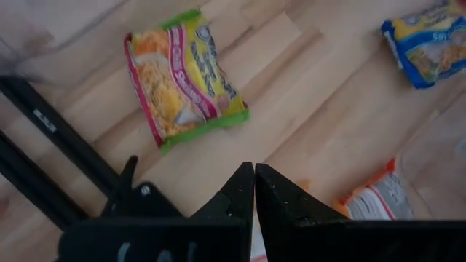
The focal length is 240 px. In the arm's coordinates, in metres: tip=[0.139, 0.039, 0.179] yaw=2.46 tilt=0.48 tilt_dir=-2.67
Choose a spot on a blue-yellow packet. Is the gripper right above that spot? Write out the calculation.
Blue-yellow packet: at (424, 35)
Going straight down, the gripper lands at: (211, 162)
Offset right in the picture ~ 0.294 m
Offset up in the picture ~ 0.177 m
Picture right, in the arm's axes = (cos(yaw), sin(yaw)) = (cos(2.46), sin(2.46)) = (-0.777, 0.630)
Picture up, in the arm's axes = (-sin(yaw), cos(yaw)) = (-0.630, -0.777)
Move = offset right * picture right + offset up * picture up = 0.294 * (-0.777, 0.630) + 0.177 * (-0.630, -0.777) = (-0.340, 0.048) m
Target = tip + move = (0.139, 0.039) + (-0.340, 0.048) = (-0.201, 0.087) m
Length of the move = sqrt((-0.340)**2 + 0.048**2) = 0.343 m
Lined up (within 0.02 m)? 0.343 >= 0.02, so no
